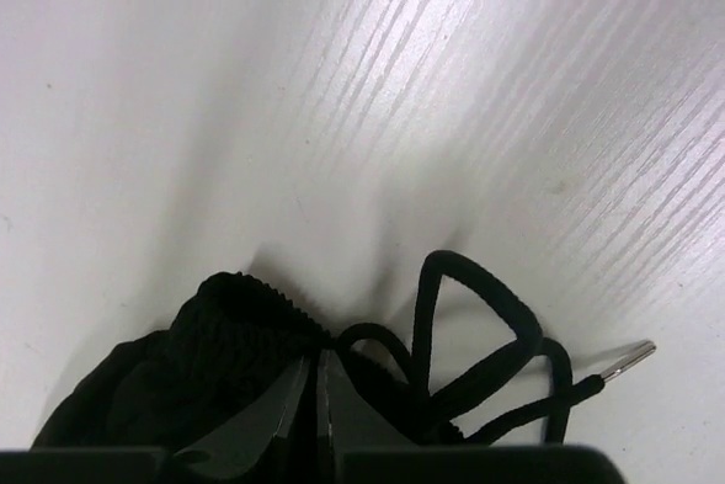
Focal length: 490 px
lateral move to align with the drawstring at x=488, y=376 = Right 5.4 cm.
